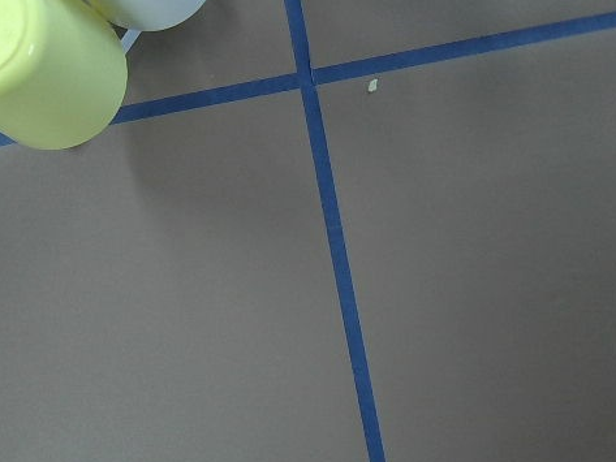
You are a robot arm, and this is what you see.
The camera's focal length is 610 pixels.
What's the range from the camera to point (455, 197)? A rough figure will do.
38 centimetres
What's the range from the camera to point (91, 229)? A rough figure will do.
37 centimetres
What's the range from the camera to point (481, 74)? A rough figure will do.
38 centimetres
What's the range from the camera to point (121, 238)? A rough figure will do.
37 centimetres
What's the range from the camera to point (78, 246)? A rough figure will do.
37 centimetres
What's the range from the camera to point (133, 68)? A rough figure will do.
37 centimetres
